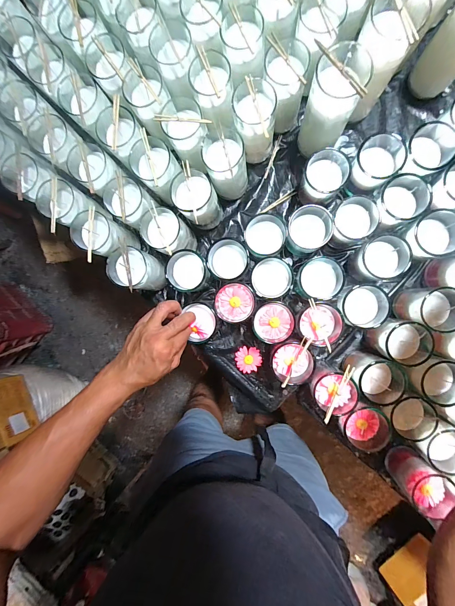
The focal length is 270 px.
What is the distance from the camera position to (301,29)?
417mm

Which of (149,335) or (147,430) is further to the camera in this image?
(147,430)

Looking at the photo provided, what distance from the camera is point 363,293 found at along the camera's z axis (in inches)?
20.49

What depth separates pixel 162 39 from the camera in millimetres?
434

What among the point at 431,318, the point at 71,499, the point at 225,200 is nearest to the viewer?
the point at 431,318

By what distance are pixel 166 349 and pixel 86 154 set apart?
1.208ft

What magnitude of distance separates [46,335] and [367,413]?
1.367m

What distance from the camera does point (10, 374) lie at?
1058mm

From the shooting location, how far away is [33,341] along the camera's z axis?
48.60 inches

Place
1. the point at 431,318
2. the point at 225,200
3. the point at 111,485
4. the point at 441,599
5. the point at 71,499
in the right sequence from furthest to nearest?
the point at 111,485
the point at 71,499
the point at 225,200
the point at 431,318
the point at 441,599

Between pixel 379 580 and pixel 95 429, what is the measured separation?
157.3 centimetres

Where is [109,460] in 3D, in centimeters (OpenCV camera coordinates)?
(-56.7, 75.7, 129.1)

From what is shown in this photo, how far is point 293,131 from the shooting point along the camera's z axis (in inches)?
20.07

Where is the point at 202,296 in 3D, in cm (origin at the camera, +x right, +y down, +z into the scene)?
(-5.1, -1.4, 54.9)

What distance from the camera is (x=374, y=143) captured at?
496 mm

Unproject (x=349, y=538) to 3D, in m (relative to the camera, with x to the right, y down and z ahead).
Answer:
(0.547, 1.059, 1.210)

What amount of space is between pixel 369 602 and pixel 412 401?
1.340m

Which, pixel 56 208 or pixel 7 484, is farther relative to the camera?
pixel 56 208

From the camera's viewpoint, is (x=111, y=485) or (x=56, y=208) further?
(x=111, y=485)

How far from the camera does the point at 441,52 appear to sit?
42.0 centimetres

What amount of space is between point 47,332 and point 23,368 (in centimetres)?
19.7

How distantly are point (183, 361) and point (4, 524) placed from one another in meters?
0.966

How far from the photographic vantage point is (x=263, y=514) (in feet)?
1.017
